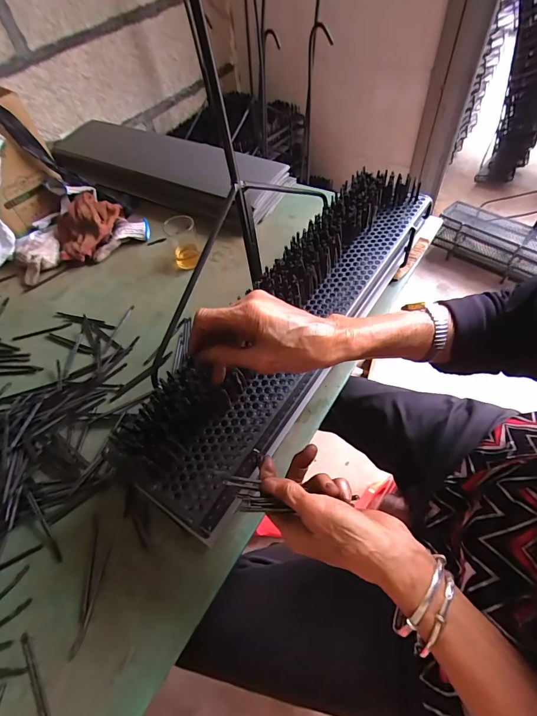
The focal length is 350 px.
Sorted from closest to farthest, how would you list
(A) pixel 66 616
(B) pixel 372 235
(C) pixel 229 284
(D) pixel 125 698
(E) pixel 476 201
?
(D) pixel 125 698, (A) pixel 66 616, (B) pixel 372 235, (C) pixel 229 284, (E) pixel 476 201

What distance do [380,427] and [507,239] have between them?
4.046 ft

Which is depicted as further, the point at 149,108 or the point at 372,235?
the point at 149,108

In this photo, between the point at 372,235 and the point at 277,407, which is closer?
the point at 277,407

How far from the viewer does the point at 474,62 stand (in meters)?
1.058

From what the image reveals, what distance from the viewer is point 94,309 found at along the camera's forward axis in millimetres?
646

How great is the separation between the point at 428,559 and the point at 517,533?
0.381 ft

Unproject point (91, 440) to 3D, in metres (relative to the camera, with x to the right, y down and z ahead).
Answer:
(-0.250, 0.116, 0.498)

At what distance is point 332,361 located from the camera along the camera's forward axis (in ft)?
1.011

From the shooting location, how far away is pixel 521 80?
1.488 m

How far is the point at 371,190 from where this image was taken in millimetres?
549

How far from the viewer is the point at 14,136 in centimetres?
67.6

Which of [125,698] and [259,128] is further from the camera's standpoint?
[259,128]

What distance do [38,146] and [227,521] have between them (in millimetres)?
791

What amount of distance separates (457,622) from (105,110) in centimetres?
147.3

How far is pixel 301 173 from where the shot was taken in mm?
1560

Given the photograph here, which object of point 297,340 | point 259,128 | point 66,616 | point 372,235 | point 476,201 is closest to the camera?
point 297,340

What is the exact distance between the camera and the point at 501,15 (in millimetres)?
1495

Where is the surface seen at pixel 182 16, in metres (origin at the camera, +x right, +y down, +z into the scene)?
(-0.277, -1.093, 1.128)

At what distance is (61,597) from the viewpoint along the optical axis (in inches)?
15.32

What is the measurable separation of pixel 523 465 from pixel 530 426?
0.110m

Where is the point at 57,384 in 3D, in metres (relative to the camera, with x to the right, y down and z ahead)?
(-0.331, 0.041, 0.553)

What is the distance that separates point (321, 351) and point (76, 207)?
26.23 inches
